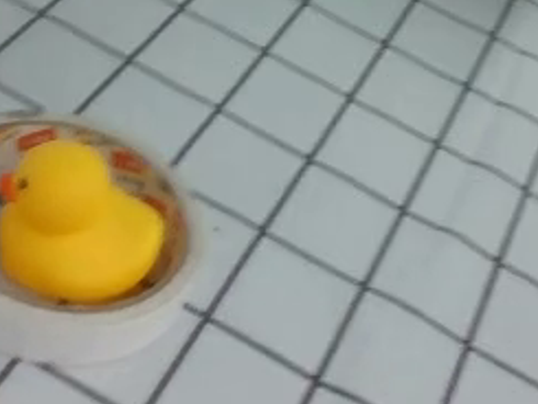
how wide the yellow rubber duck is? 2.0 in, roughly.
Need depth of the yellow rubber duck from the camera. 16.0 in from the camera.
